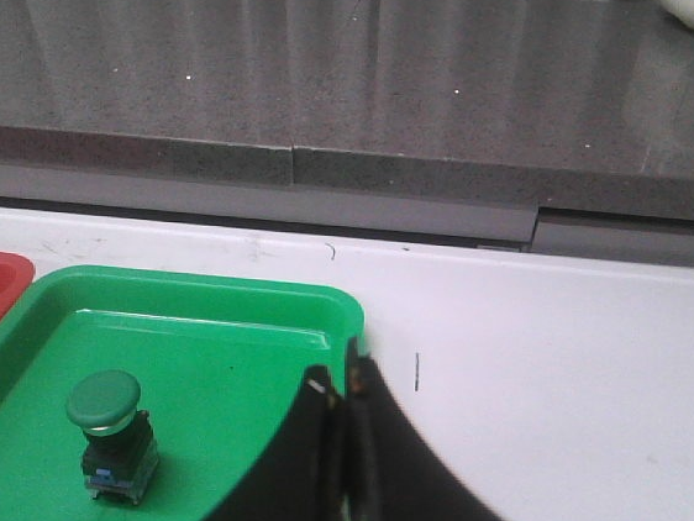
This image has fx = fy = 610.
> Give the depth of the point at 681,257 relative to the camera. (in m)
Around 0.566 m
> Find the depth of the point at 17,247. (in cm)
Around 55.6 cm
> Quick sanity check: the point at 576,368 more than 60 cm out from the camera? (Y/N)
N
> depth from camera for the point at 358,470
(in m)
Around 0.085 m
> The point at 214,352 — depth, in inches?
Around 17.8 in
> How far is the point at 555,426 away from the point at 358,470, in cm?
Around 36.5 cm
